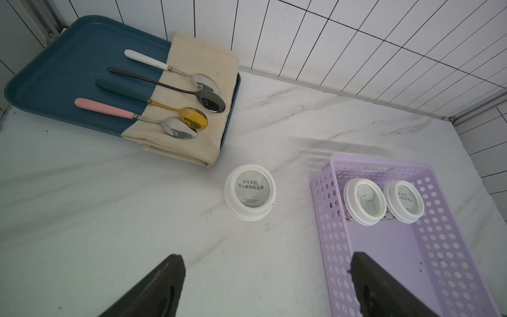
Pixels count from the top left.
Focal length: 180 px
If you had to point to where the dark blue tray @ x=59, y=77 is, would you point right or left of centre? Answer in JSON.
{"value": "left"}
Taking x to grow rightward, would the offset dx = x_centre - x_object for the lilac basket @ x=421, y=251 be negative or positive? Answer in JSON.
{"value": "negative"}
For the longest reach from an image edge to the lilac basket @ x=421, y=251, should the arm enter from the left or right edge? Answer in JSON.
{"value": "left"}
